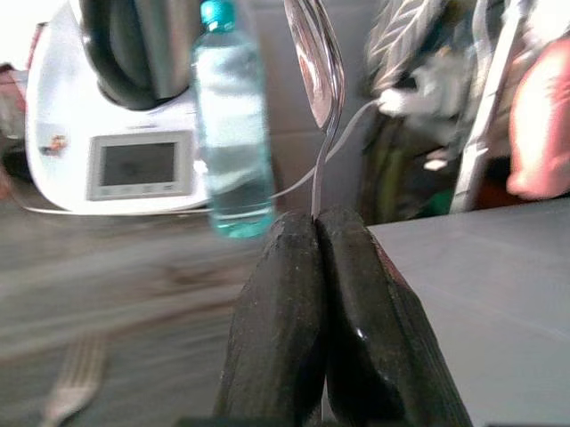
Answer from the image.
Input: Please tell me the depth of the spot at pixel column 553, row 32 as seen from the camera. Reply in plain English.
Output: That's 33.3 cm.
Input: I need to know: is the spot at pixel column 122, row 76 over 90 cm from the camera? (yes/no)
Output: No.
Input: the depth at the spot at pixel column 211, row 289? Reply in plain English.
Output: About 31.9 cm from the camera.
